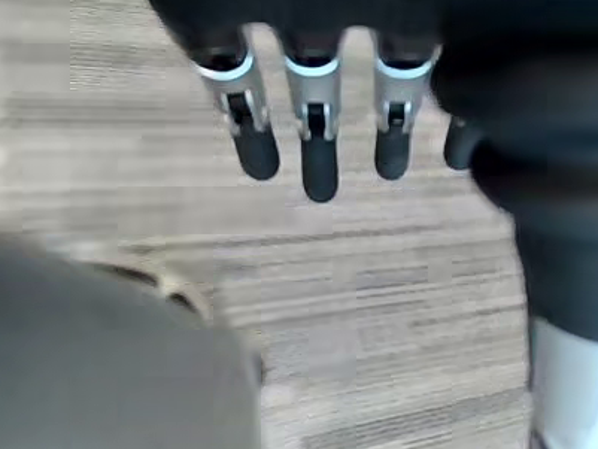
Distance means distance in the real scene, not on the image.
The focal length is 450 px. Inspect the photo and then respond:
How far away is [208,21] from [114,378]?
0.409 feet

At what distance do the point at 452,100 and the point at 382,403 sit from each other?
0.572 meters

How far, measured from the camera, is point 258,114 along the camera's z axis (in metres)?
0.143

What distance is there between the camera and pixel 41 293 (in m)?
0.153

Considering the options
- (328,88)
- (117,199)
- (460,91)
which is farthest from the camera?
(117,199)

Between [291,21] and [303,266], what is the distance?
0.517m

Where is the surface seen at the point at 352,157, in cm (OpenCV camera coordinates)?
(7.7, -9.4, 63.7)

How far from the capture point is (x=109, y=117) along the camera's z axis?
58.2 cm

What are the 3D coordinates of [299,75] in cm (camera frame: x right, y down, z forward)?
(0.1, -3.8, 12.3)

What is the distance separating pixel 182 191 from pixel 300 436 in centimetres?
33.0

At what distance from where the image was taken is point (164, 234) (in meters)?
0.564

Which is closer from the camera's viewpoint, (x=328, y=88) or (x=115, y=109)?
(x=328, y=88)

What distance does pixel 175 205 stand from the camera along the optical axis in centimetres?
57.3

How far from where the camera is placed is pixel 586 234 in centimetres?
5.5

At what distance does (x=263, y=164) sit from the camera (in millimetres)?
163

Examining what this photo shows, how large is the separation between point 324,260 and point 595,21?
0.553m

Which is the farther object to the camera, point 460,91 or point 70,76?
point 70,76

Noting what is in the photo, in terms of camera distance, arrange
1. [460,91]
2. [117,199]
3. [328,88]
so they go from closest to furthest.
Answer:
1. [460,91]
2. [328,88]
3. [117,199]

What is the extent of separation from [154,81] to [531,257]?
0.599 m

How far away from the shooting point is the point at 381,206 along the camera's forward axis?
63.1cm

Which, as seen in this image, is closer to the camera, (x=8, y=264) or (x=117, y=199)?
(x=8, y=264)

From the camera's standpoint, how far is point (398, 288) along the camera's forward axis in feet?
1.995

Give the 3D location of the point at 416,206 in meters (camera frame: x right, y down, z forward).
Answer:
(0.172, -0.027, 0.642)
